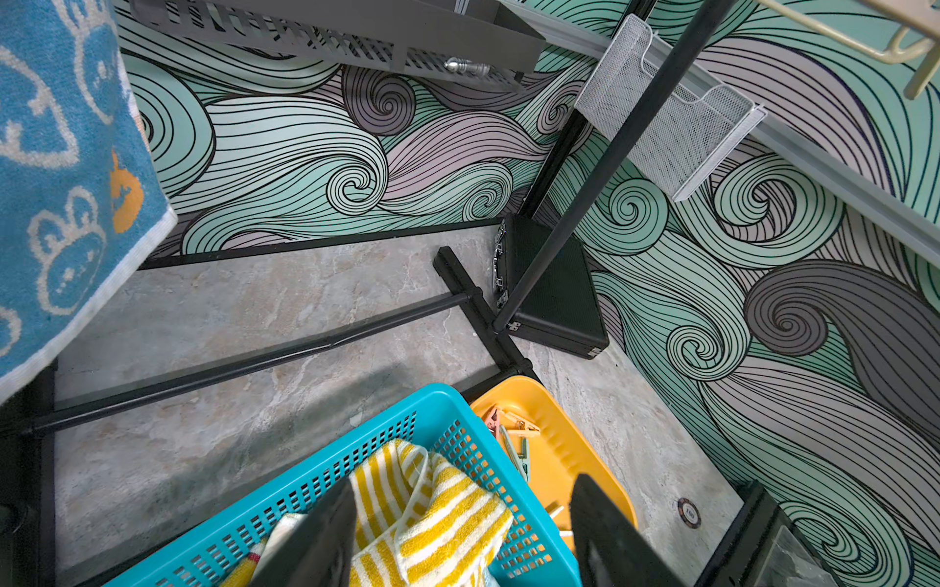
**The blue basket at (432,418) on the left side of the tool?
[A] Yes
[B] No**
A

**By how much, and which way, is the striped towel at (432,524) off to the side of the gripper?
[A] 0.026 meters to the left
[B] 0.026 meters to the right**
A

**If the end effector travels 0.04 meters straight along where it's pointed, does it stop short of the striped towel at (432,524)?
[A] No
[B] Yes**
B

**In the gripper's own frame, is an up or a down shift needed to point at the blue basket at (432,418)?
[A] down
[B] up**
A

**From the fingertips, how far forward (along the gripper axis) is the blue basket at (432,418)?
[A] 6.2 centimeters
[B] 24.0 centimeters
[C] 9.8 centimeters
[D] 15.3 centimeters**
B

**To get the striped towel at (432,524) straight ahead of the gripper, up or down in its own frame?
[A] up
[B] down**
B

